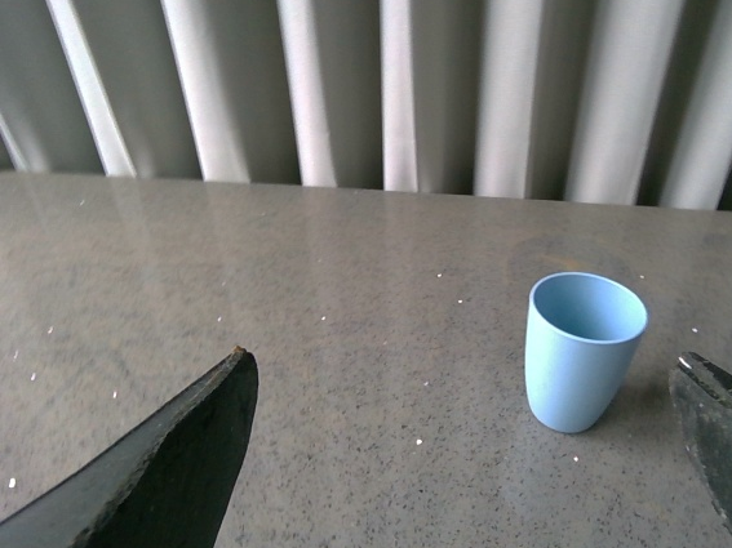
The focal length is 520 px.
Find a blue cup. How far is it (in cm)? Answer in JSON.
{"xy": [586, 319], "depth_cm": 39.1}
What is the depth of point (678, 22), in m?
0.574
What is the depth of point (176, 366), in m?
0.436
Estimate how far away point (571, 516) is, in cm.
32.7
